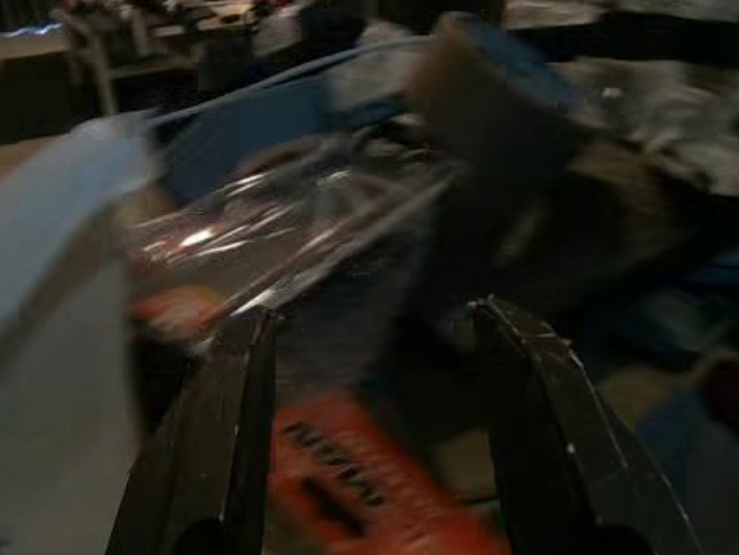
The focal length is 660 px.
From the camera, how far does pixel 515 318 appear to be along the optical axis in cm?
9.7

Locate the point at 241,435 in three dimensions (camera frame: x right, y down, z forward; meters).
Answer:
(-0.015, 0.018, 0.076)

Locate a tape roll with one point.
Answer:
(488,98)

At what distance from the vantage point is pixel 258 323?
101mm

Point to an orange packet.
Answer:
[359, 501]

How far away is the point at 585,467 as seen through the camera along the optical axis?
0.072 metres

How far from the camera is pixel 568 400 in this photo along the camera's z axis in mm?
79

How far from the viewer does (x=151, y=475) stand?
0.073m

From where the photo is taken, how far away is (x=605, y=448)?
73 millimetres

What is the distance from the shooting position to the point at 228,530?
0.067 meters

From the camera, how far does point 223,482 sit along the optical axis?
0.069 metres
